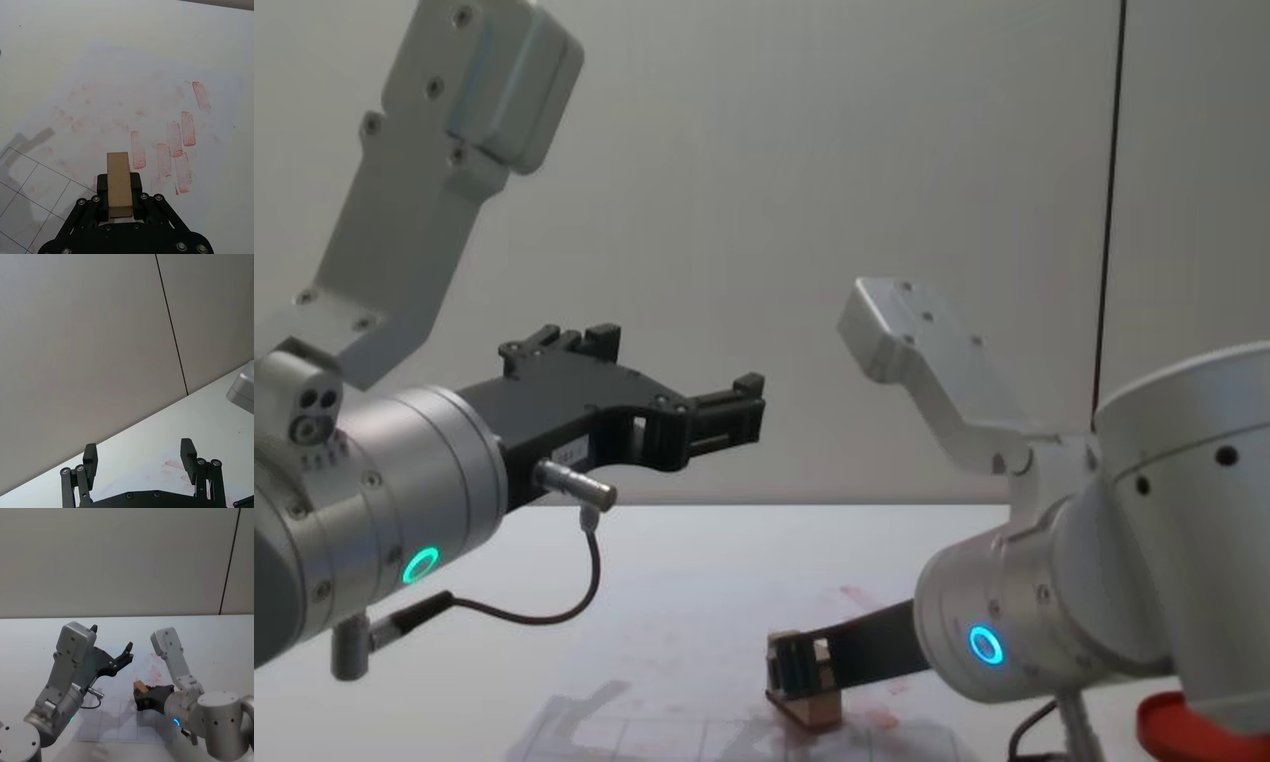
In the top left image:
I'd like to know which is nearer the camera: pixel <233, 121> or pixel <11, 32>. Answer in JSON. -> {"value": "pixel <233, 121>"}
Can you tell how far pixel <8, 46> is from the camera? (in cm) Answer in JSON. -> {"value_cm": 30.1}
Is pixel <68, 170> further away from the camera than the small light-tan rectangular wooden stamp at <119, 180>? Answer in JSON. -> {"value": true}
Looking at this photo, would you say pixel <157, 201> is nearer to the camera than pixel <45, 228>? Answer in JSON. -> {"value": true}
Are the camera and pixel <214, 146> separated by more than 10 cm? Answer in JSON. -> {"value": true}
